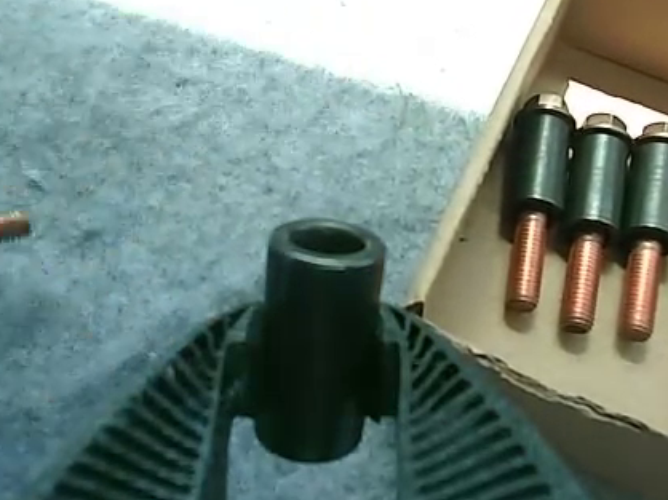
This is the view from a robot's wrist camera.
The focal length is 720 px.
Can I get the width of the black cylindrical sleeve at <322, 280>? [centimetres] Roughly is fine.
Around 2 centimetres, I'd say.
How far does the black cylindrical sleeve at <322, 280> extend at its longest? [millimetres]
Looks like 40 millimetres.
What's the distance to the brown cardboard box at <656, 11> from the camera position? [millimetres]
The brown cardboard box at <656, 11> sits about 252 millimetres away.
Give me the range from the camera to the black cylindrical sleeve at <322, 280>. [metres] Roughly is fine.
0.11 metres from the camera.
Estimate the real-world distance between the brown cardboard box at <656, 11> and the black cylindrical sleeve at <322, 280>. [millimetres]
It comes to 193 millimetres.
